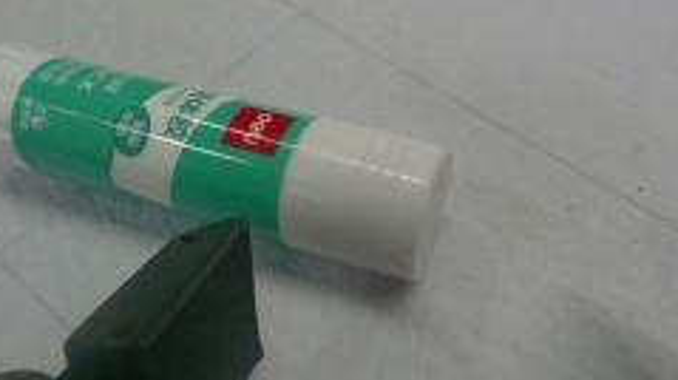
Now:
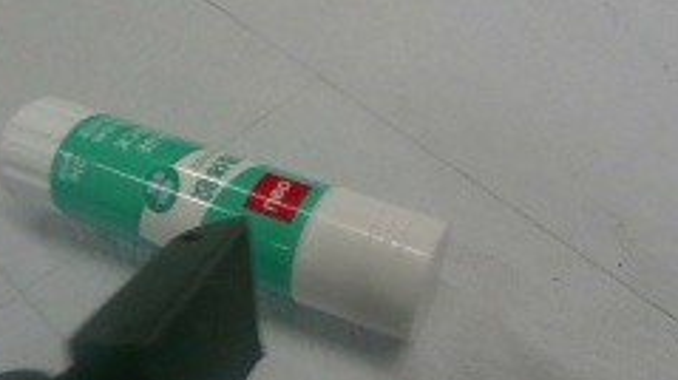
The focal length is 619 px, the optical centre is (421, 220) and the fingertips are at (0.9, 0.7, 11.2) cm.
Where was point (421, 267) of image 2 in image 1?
[419, 197]
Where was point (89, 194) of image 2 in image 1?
[54, 142]
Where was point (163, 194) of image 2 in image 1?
[133, 136]
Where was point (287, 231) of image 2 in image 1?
[271, 166]
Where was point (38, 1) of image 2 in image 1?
out of view
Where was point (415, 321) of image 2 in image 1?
[418, 260]
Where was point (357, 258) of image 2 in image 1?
[349, 191]
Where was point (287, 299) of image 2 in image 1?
[278, 243]
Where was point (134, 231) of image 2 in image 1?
[107, 179]
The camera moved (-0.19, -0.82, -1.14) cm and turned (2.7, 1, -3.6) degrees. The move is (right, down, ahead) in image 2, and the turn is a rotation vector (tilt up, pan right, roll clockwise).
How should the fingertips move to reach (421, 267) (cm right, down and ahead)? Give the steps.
In image 1: (419, 197)
Lens distortion: small
Without the rotation = (419, 197) rotated by (-2.7, -1, 3.6) degrees = (409, 226)
Parallax in y = 226 - 267 = -41 px
Pixels from centre = 226 - 220 = 6 px
Depth = (focal length * move down - pixels from centre * move ahead) / parallax = (619 * (-0.82) - 6 * (-1.14)) / (-41) = (-507.58 - (-6.84)) / (-41) = -500.74 / (-41) = 12.2 cm
Right of the camera = (x - centre x) * depth / focal length = (421 - 421) * 12.2 / 619 = 0.0 cm
Down from the camera = (y - centre y) * depth / focal length = (267 - 220) * 12.2 / 619 = 0.9 cm
Offset = (right, down, depth) - fingertips = (0.0, 0.9, 12.2) - (0.9, 0.7, 11.2) = (-0.9, 0.2, 1.0) cm
Between the fingers? maybe
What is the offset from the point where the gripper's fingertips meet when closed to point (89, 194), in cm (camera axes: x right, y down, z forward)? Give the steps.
In image 1: (54, 142)
Lens distortion: small
Without the rotation = (54, 142) rotated by (-2.7, -1, 3.6) degrees = (46, 148)
Parallax in y = 148 - 194 = -46 px
Pixels from centre = 148 - 220 = -72 px
Depth = (focal length * move down - pixels from centre * move ahead) / parallax = (619 * (-0.82) - (-72) * (-1.14)) / (-46) = (-507.58 - 82.08) / (-46) = -589.66 / (-46) = 12.8 cm
Right of the camera = (x - centre x) * depth / focal length = (89 - 421) * 12.8 / 619 = -6.9 cm
Down from the camera = (y - centre y) * depth / focal length = (194 - 220) * 12.8 / 619 = -0.5 cm
Offset = (right, down, depth) - fingertips = (-6.9, -0.5, 12.8) - (0.9, 0.7, 11.2) = (-7.8, -1.2, 1.6) cm
Between the fingers? no
